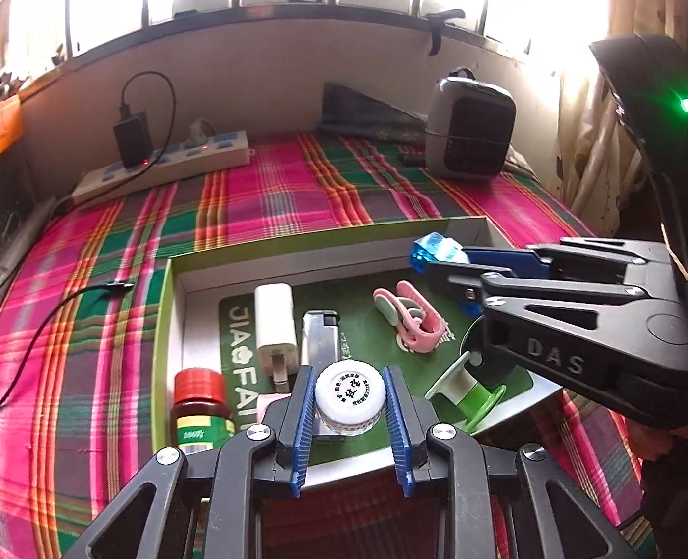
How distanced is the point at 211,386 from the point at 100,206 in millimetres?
332

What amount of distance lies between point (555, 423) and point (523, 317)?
0.430 ft

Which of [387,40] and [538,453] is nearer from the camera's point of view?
[538,453]

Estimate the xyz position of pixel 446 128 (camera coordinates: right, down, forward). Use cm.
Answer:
(11.5, -17.4, 30.2)

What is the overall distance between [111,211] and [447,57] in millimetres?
554

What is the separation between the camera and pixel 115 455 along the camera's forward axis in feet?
0.368

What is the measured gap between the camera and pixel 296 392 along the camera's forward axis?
0.098m

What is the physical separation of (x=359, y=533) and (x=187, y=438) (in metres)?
0.090

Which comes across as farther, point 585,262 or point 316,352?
point 316,352

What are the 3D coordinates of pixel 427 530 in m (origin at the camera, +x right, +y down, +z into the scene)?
(0.040, 0.121, 0.105)

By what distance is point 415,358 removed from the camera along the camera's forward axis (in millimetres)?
173

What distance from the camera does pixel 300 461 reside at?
72mm

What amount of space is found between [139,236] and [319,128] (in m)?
0.317

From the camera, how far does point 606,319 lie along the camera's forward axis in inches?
2.45

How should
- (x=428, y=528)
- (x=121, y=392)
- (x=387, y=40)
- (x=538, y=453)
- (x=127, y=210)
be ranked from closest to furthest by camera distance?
(x=538, y=453) → (x=428, y=528) → (x=121, y=392) → (x=127, y=210) → (x=387, y=40)

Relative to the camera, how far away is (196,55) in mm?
304

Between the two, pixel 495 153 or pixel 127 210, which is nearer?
pixel 127 210

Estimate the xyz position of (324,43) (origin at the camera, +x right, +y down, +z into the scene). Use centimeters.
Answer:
(-3.0, -35.0, 34.8)

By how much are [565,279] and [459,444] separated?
0.365 feet

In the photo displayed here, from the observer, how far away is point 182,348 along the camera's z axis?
0.165m

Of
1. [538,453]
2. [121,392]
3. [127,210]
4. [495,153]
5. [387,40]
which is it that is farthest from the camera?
[387,40]

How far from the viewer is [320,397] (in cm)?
10.3

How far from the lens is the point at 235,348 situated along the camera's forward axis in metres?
0.169
